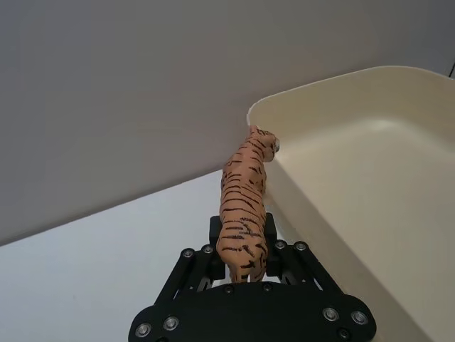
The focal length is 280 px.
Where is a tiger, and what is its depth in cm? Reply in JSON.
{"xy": [242, 249], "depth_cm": 13.9}
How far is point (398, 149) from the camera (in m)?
0.36
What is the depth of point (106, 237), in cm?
26.8
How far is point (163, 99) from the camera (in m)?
0.27
